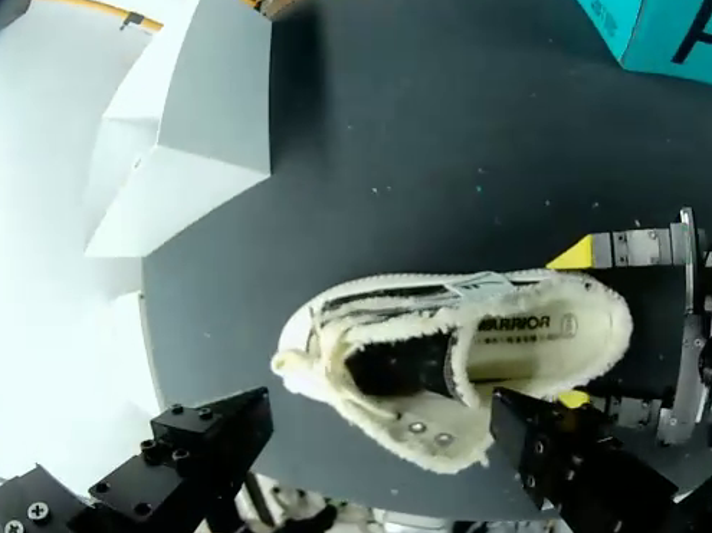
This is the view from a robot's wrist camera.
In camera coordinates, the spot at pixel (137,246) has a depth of 0.42 m.
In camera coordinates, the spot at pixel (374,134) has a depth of 0.26 m.
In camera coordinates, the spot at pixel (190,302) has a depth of 0.40 m.
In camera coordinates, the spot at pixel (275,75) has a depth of 0.33 m.
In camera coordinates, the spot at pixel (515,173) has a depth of 0.20 m.
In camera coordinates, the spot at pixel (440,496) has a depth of 0.22 m.
